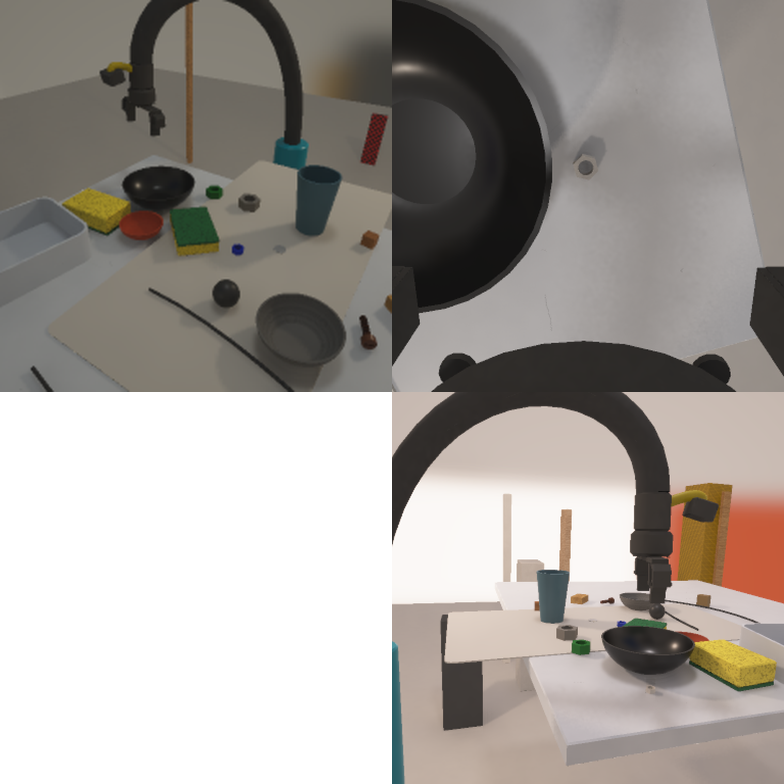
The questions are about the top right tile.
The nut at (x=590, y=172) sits 237 mm from the camera.
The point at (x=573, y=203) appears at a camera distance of 247 mm.
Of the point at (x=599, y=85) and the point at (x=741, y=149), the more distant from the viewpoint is the point at (x=741, y=149).
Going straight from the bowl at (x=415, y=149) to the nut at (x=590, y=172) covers 100 mm.
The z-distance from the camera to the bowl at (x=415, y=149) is 231 mm.
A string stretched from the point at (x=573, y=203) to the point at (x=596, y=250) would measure 33 mm.
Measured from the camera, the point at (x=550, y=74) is 228 mm away.
